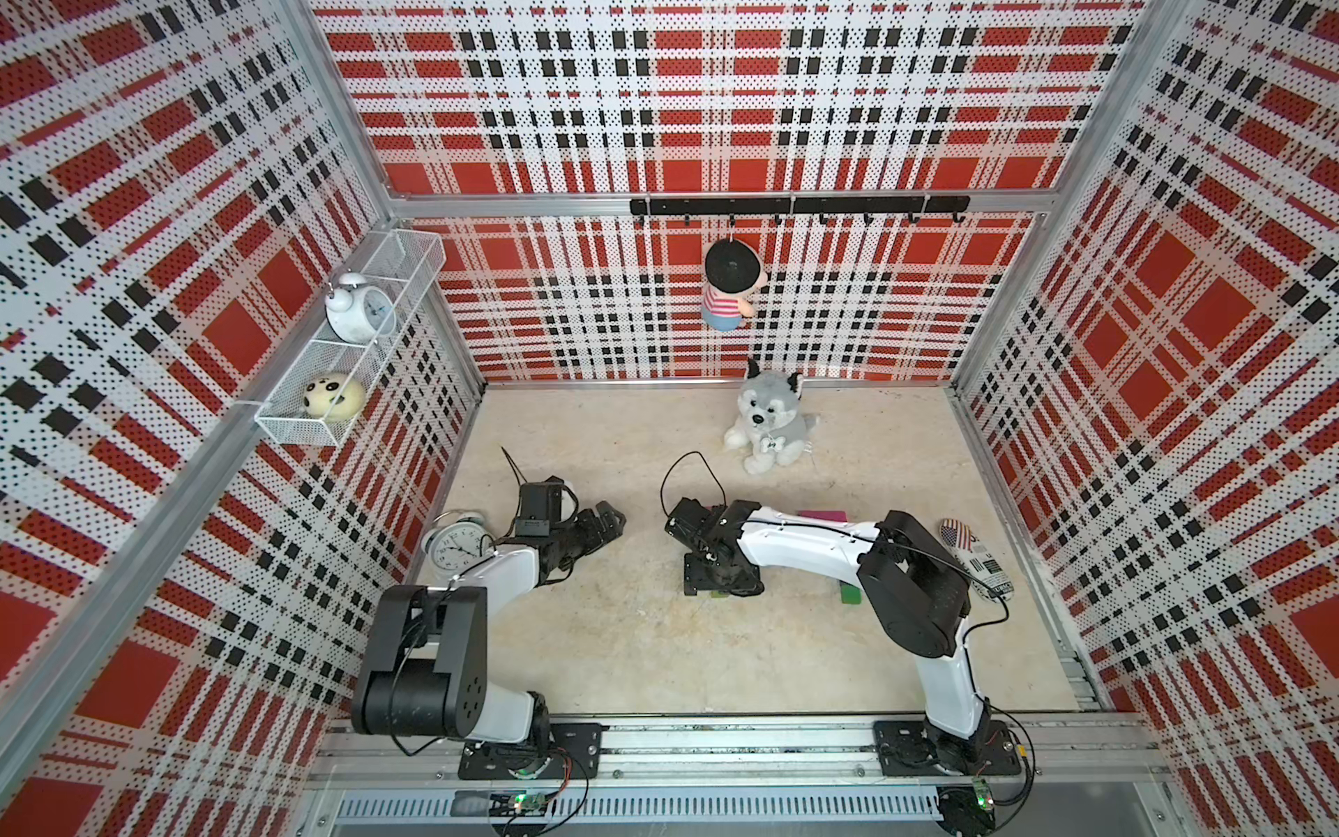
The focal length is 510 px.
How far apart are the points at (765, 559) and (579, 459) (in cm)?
58.2
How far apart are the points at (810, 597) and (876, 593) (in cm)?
42.3
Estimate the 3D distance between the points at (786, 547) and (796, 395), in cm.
41.9
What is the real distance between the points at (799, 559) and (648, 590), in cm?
40.5
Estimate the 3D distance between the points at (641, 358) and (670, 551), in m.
0.509
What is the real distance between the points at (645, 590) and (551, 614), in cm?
16.5
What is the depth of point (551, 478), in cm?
88.9
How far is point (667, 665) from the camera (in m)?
0.839
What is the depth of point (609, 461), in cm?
109.9
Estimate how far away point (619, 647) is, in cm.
85.3
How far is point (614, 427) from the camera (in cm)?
117.0
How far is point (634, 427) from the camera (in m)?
1.157
